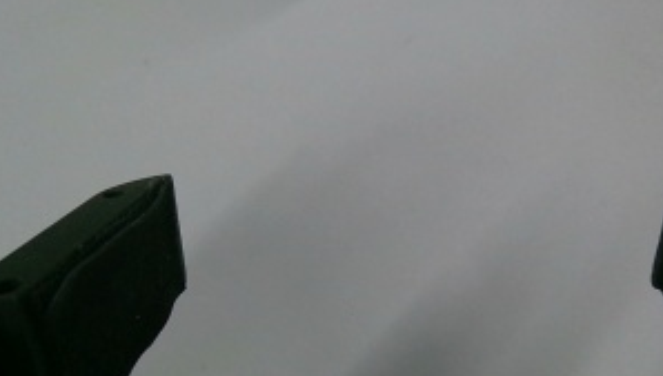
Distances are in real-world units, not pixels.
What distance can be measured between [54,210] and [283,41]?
0.107m

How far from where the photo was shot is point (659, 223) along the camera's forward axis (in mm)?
158

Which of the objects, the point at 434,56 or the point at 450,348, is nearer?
the point at 450,348

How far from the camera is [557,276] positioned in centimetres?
15.3

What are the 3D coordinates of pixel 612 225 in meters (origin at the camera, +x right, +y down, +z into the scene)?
(0.099, 0.013, 0.159)

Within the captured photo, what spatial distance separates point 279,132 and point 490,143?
8.0 centimetres

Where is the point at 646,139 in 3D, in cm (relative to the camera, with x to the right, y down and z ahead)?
(12.1, -1.9, 17.3)

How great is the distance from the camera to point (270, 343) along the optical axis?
0.153 m

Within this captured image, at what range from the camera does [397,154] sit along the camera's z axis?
0.586 feet

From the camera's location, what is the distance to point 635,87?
18.4 cm

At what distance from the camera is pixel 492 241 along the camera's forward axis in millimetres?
161

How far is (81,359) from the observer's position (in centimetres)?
6.8

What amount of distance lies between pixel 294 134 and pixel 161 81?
6.1 centimetres

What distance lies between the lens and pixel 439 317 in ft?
0.496

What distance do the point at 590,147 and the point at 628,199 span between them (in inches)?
0.93

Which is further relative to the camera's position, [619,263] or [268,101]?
[268,101]

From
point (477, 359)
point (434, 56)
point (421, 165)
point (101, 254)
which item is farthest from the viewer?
point (434, 56)

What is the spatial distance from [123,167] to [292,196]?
2.51 inches

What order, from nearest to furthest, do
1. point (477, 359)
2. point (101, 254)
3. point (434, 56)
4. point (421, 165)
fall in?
point (101, 254)
point (477, 359)
point (421, 165)
point (434, 56)

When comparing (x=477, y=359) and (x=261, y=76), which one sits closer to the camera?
(x=477, y=359)

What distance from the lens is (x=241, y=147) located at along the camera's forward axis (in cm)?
18.5

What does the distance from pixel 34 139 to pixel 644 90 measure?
0.784 feet

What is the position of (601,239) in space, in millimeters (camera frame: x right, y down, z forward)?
(94, 18, 158)
